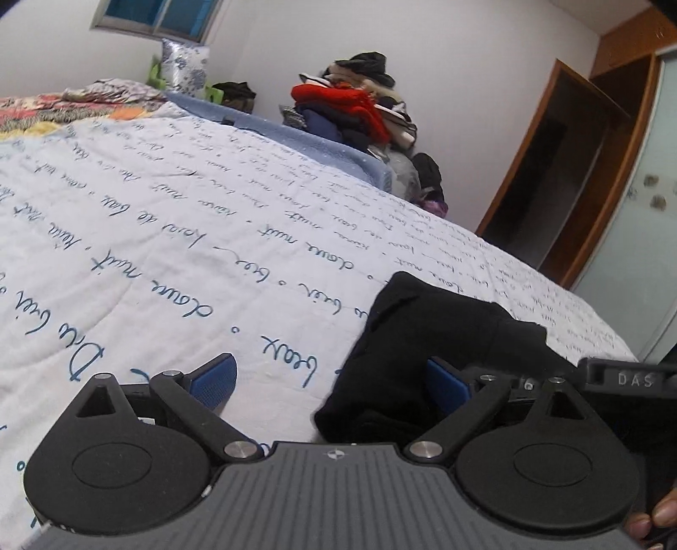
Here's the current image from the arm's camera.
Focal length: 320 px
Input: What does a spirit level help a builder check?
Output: Whether a surface is level or plumb
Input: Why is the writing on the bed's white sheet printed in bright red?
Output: It isn't; the writing is blue.
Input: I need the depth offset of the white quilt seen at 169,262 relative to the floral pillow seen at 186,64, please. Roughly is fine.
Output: Approx. -58 inches
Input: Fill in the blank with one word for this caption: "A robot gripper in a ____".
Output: Bedroom
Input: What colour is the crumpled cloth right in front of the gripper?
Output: Black
